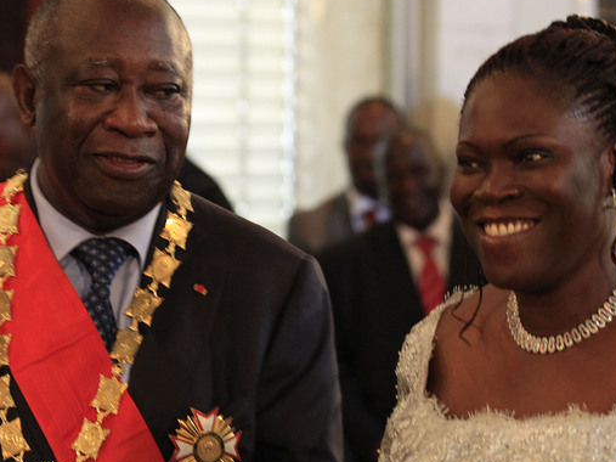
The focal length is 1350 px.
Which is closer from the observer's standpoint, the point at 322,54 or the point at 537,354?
the point at 537,354

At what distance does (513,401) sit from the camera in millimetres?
1942

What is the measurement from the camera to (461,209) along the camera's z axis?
189 centimetres

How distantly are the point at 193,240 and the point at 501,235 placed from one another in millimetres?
456

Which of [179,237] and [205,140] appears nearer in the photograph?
[179,237]

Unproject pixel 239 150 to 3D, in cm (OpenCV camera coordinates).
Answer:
(-30, -36, 602)

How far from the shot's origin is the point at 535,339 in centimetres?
196

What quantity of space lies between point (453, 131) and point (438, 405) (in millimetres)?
3750

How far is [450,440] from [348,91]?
4.19m

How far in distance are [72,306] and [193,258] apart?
7.5 inches

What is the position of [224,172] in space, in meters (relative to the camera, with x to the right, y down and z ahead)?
(-0.37, -0.26, 6.00)

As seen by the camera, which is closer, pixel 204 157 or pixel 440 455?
pixel 440 455

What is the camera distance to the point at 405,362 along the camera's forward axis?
83.4 inches

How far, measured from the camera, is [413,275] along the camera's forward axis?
4.15 m

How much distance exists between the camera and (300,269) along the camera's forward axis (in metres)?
1.97

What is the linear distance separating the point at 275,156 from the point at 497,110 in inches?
168

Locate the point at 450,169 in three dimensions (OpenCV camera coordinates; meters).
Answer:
(0.58, -0.25, 5.60)

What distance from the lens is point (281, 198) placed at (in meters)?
6.10

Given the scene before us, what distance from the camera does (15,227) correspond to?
197 cm

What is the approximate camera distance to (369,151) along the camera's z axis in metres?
5.14

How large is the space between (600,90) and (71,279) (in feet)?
2.61
